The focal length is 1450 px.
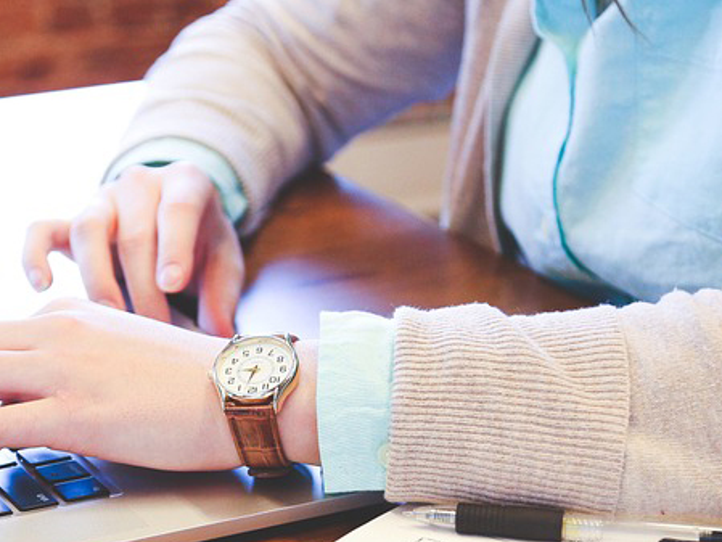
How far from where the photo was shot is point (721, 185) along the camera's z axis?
2.84 ft

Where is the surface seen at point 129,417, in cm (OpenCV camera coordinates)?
(-11, 7, 66)

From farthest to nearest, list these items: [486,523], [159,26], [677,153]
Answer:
[159,26], [677,153], [486,523]

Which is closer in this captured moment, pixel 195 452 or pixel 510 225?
pixel 195 452

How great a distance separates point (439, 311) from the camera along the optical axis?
27.2 inches

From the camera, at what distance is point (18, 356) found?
68cm

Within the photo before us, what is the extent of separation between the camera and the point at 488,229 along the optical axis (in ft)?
3.78

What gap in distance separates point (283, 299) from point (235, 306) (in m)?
0.04

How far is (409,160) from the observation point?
9.34 ft

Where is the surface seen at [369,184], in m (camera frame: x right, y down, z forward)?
(0.01, -0.17, 2.81)

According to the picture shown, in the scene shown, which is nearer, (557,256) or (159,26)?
(557,256)

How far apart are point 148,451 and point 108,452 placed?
2 centimetres

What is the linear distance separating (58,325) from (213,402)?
0.30 feet

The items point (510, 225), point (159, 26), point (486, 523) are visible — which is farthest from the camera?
point (159, 26)

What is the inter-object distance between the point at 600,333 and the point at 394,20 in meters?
0.54

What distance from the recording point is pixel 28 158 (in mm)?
1207

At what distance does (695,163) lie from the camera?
89 cm

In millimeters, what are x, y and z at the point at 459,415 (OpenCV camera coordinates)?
(42, 63, 642)

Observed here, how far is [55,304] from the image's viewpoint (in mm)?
754

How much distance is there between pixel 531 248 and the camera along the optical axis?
104 cm

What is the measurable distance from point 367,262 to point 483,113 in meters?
0.19

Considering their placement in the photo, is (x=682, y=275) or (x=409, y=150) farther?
(x=409, y=150)

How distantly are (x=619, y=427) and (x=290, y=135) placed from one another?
0.53m
